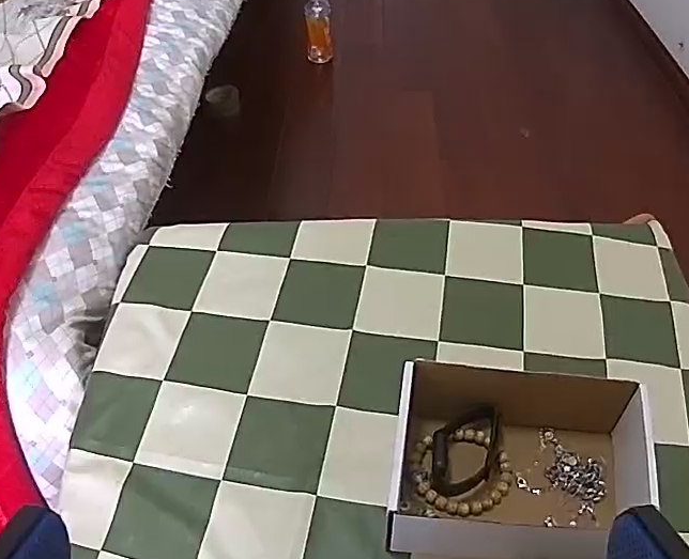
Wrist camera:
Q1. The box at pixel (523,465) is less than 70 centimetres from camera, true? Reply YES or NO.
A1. YES.

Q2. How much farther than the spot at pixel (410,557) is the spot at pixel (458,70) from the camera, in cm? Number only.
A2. 133.0

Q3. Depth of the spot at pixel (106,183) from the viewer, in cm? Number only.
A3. 72.4

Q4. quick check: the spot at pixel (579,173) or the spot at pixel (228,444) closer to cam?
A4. spot at pixel (228,444)

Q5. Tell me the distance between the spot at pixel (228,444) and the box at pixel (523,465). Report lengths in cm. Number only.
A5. 23.3

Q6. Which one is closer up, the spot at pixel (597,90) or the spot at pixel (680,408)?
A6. spot at pixel (680,408)

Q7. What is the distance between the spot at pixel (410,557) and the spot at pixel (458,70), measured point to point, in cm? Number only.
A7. 157.0

